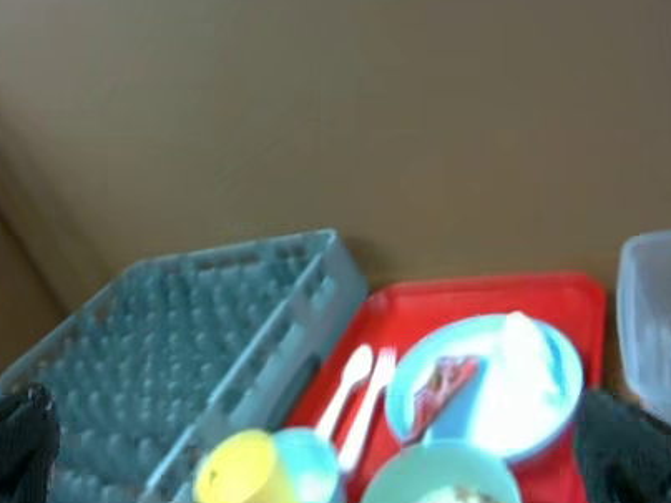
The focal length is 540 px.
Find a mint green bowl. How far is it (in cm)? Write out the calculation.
Location: (444, 463)
Edges: (376, 477), (512, 477)
Size in the image = 512 - 376 = 136 px
Physical size ~ 10.6 cm
Depth = focal length * physical size / size in the image = 540 * 10.6 / 136 = 42.1 cm
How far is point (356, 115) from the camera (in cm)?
68.5
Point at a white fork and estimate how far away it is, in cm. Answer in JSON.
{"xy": [351, 450], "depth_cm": 52.2}
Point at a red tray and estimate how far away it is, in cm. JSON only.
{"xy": [411, 307], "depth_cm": 69.1}
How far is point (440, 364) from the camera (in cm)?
57.0
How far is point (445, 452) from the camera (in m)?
0.435
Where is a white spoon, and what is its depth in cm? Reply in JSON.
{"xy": [359, 364], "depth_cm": 62.5}
